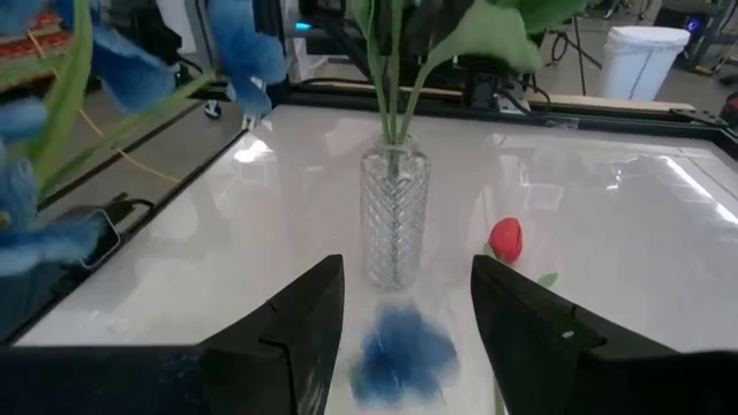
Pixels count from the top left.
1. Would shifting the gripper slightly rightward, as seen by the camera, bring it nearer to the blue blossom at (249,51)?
no
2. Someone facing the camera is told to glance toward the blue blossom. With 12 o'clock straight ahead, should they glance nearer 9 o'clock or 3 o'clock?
3 o'clock
